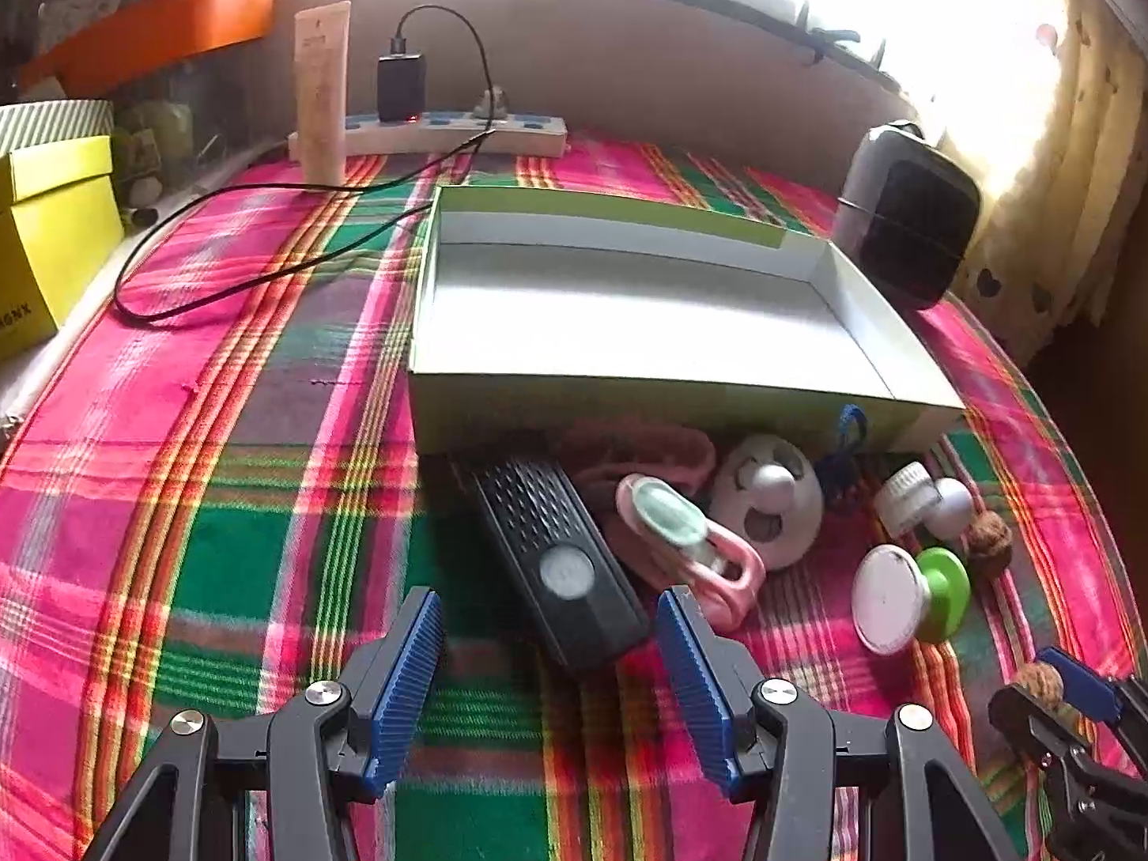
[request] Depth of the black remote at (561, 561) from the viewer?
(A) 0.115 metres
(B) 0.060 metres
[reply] (A)
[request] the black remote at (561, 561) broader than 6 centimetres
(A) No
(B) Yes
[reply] (A)
